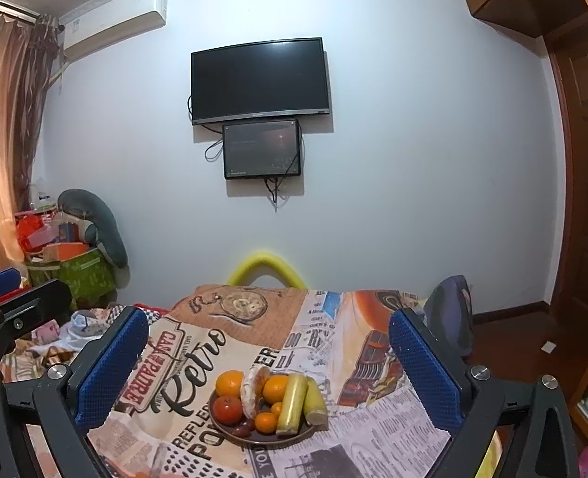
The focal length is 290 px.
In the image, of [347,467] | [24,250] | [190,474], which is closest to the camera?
[190,474]

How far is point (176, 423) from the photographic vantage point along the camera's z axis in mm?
384

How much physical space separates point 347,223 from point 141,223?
1.20m

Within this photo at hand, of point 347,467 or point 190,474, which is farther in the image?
point 347,467

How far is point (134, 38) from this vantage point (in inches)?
52.64

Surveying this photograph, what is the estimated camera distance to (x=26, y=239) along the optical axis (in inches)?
45.14

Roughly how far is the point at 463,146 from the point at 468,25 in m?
0.87

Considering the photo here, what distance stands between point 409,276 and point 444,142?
0.78 metres

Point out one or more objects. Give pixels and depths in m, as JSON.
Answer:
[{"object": "small dark fruits", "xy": [245, 427], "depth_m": 0.379}]

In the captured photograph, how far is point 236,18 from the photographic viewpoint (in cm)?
130.6

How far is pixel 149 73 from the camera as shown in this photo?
4.568 ft

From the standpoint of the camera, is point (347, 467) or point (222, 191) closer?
point (347, 467)

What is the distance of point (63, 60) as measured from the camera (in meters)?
1.35

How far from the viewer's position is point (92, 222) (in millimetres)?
1420

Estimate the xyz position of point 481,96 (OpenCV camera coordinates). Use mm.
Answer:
(1161, -838, 1328)

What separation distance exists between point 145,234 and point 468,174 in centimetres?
195.6

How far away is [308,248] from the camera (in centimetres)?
156.7

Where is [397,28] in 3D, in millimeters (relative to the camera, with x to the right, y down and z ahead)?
(634, -1201, 1276)
